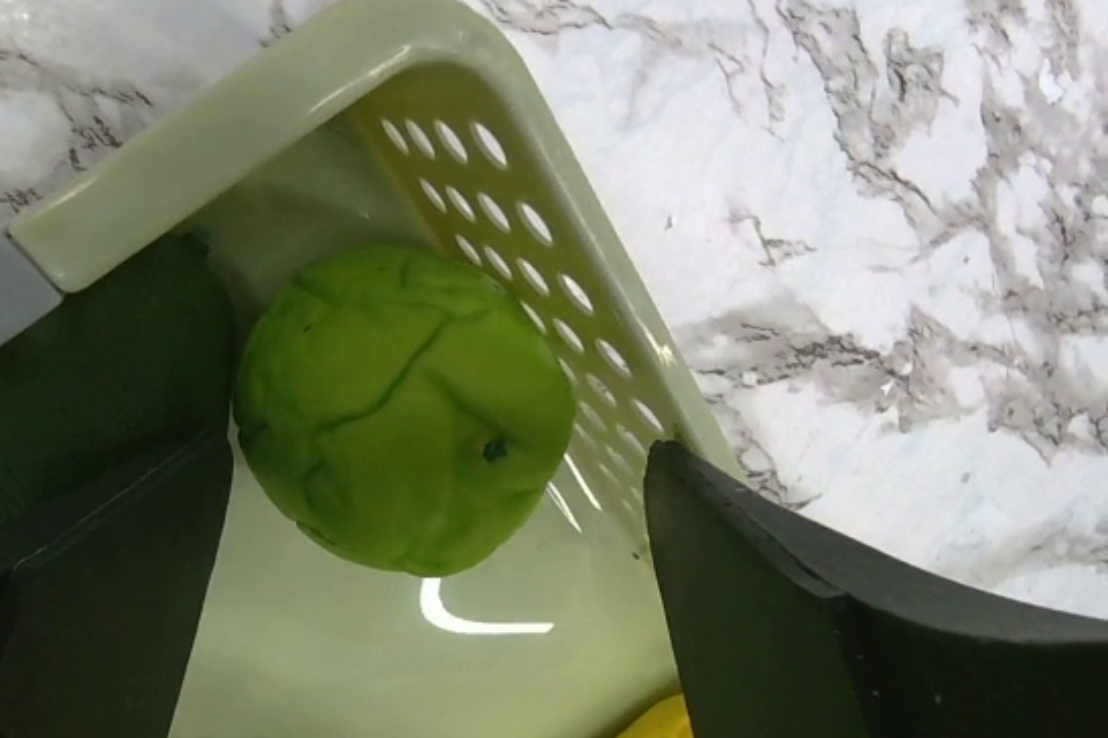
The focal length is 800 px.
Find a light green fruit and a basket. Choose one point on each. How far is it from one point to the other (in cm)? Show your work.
Light green fruit: pixel (406, 406), depth ≈ 13.7 cm
Basket: pixel (406, 706), depth ≈ 23.7 cm
Difference in the image plane ≈ 9.6 cm
Depth difference = 23.7 − 13.7 = 10.0 cm
Distance = √(difference in the image plane² + depth difference²) = √(9.6² + 10.0²) = 13.9 cm
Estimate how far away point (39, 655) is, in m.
0.085
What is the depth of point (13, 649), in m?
0.080
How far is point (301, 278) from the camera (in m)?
0.157
